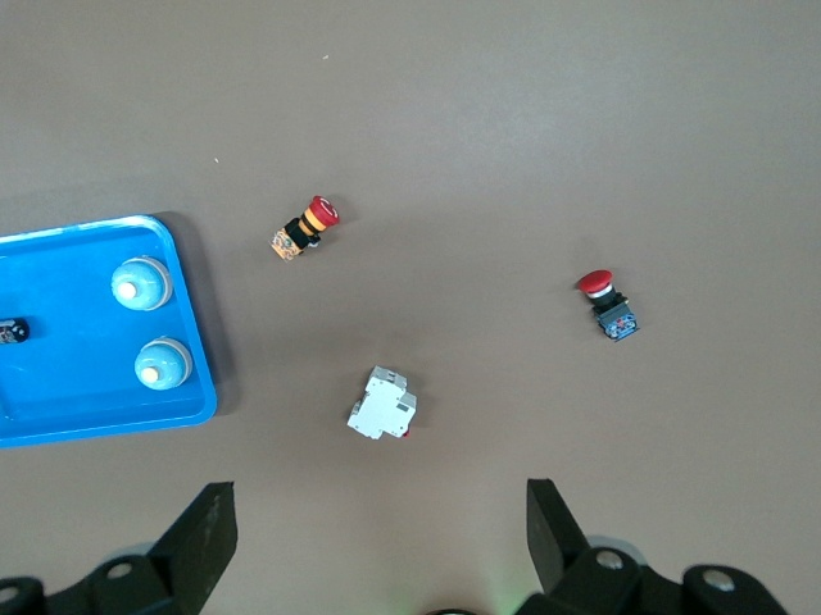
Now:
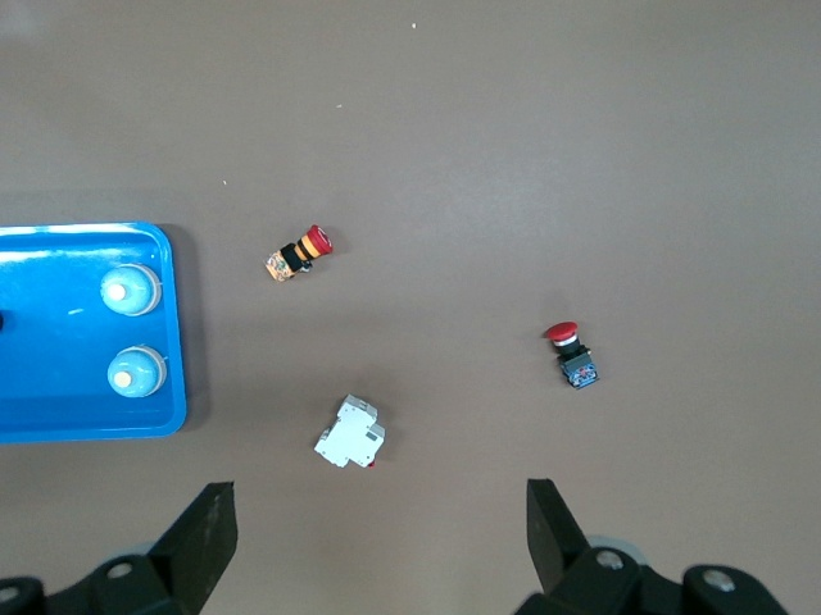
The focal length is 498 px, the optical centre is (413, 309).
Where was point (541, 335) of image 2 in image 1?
[573, 286]
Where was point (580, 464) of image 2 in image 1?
[623, 415]
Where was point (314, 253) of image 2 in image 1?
[320, 226]
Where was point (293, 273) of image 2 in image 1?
[300, 250]
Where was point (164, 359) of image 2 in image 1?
[188, 349]
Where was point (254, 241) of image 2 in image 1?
[257, 219]
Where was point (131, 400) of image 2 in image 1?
[162, 392]
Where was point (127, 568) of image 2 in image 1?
on the gripper
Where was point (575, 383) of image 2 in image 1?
[612, 335]
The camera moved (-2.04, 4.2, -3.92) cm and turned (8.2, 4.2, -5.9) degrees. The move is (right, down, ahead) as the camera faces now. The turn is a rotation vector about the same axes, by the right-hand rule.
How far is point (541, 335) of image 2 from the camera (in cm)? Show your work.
In image 1: (573, 286)
Lens distortion: small
Corrected for the turn = (573, 286) rotated by (-8.2, -4.2, 5.9) degrees = (532, 372)
Shift in y = 372 − 335 = 37 px
Pixels from centre = 372 − 309 = 63 px
Depth = (focal length × move down − pixels from centre × move ahead) / shift = (498 × 4.2 − 63 × (-3.92)) / 37 = (2091.6 − (-246.96)) / 37 = 2338.56 / 37 = 63.2 cm
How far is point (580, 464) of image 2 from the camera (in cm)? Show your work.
In image 1: (623, 415)
Lens distortion: small
Corrected for the turn = (623, 415) rotated by (-8.2, -4.2, 5.9) degrees = (574, 508)
Shift in y = 508 − 464 = 44 px
Pixels from centre = 508 − 309 = 199 px
Depth = (focal length × move down − pixels from centre × move ahead) / shift = (498 × 4.2 − 199 × (-3.92)) / 44 = (2091.6 − (-780.08)) / 44 = 2871.68 / 44 = 65.3 cm
